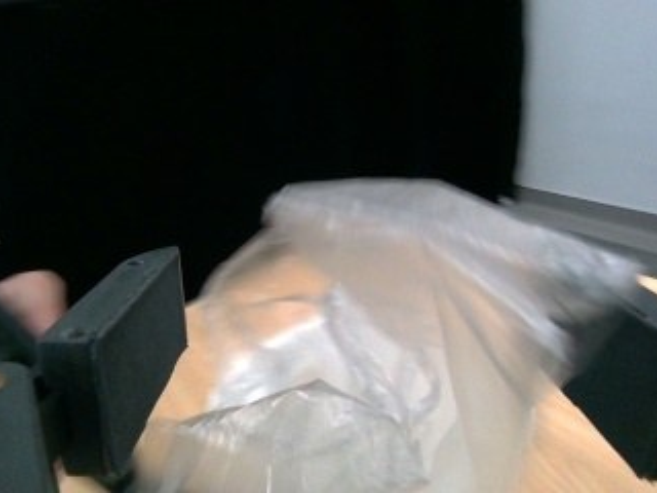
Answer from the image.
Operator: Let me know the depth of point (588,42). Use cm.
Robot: Estimated at 153.5 centimeters.
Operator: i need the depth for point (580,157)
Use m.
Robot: Its depth is about 1.717 meters.
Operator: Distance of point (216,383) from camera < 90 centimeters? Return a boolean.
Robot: true
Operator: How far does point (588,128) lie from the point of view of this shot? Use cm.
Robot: 165.5 centimeters from the camera.
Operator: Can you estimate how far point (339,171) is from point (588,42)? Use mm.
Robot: It's about 953 millimeters.
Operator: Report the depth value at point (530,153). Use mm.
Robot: Depth: 1853 millimeters.
